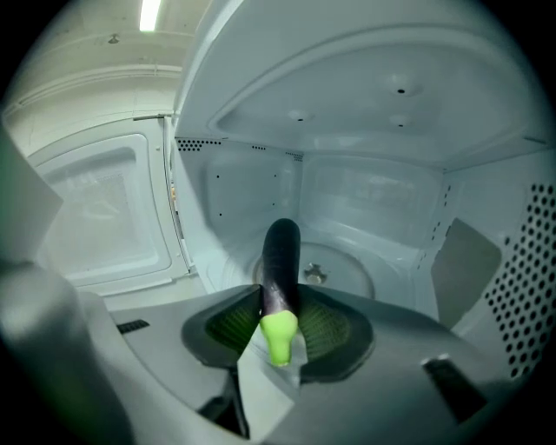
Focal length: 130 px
Q: Tell me which of pixel (215, 275) and pixel (352, 262) sits nearer to the lens.
A: pixel (215, 275)
Q: Let me know how far beyond pixel (298, 120) pixel (208, 267) sits along the viewing direction. (Unit: centimeters) No need to be exact. Digits only.
A: 3
Q: Tell me the distance from the viewpoint to pixel (245, 189). (Unit: centimeters) No need to be exact. Digits only.
A: 23
